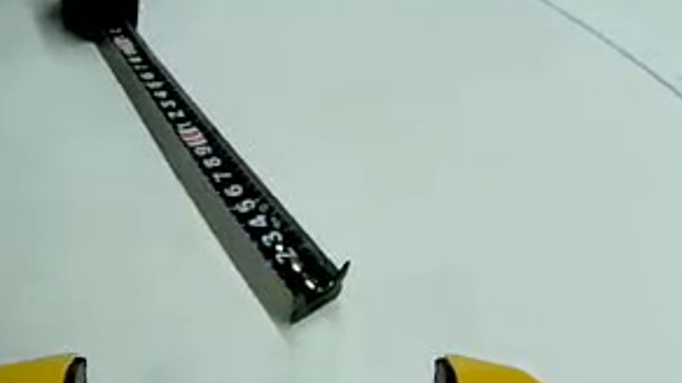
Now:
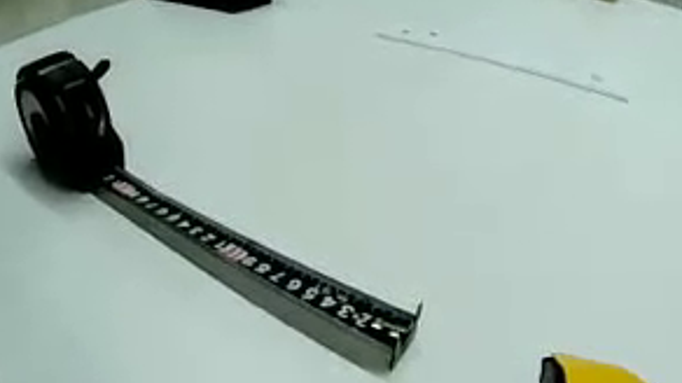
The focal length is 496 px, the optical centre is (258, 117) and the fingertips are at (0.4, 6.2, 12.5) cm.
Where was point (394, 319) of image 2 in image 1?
[316, 268]
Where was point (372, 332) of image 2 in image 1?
[286, 273]
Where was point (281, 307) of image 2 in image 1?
[214, 211]
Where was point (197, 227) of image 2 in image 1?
[171, 101]
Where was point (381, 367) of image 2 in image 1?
[283, 317]
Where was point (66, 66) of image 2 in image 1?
out of view
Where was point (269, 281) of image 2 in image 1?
[210, 179]
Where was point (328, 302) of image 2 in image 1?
[258, 221]
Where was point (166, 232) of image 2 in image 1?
[143, 98]
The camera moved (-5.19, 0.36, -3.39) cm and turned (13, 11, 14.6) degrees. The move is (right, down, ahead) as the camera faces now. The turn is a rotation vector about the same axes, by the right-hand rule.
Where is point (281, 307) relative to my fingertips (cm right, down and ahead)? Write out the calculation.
Match in image 1: (214, 211)
Lens distortion: small
With the camera's turn undone = (214, 211) rotated by (-13, -11, -14.6) degrees = (152, 362)
Shift in x = 152 − 281 = -129 px
Pixels from centre = 152 − 258 = -106 px
Depth = (focal length × move right − pixels from centre × move ahead) / shift = (496 × (-5.19) − (-106) × (-3.39)) / (-129) = (-2574.24 − 359.34) / (-129) = -2933.58 / (-129) = 22.7 cm
Right of the camera ≈ 1.1 cm
Down from the camera ≈ 9.1 cm
Offset = (right, down, depth) − fingertips = (1.1, 9.1, 22.7) − (0.4, 6.2, 12.5) = (0.7, 2.9, 10.2) cm
Would closing now pinch that exact spot? no
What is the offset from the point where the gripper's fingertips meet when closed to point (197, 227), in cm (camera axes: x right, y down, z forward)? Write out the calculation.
Match in image 1: (171, 101)
Lens distortion: small
With the camera's turn undone = (171, 101) rotated by (-13, -11, -14.6) degrees = (79, 254)
Shift in x = 79 − 197 = -118 px
Pixels from centre = 79 − 258 = -179 px
Depth = (focal length × move right − pixels from centre × move ahead) / shift = (496 × (-5.19) − (-179) × (-3.39)) / (-118) = (-2574.24 − 606.81) / (-118) = -3181.05 / (-118) = 27.0 cm
Right of the camera ≈ -3.4 cm
Down from the camera ≈ 6.1 cm
Offset = (right, down, depth) − fingertips = (-3.4, 6.1, 27.0) − (0.4, 6.2, 12.5) = (-3.8, -0.1, 14.5) cm
Would closing now pinch that exact spot? no
